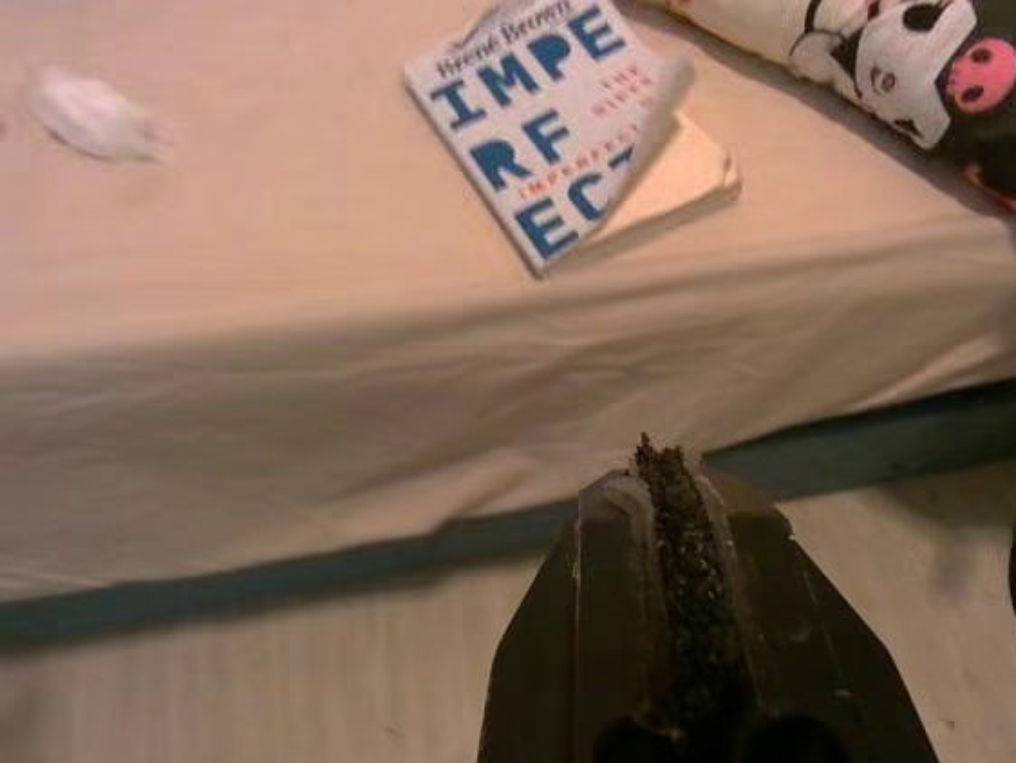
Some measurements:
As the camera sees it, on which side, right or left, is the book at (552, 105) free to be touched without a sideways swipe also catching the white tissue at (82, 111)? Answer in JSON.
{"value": "right"}
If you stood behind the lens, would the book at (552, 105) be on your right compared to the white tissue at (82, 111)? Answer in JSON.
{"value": "yes"}
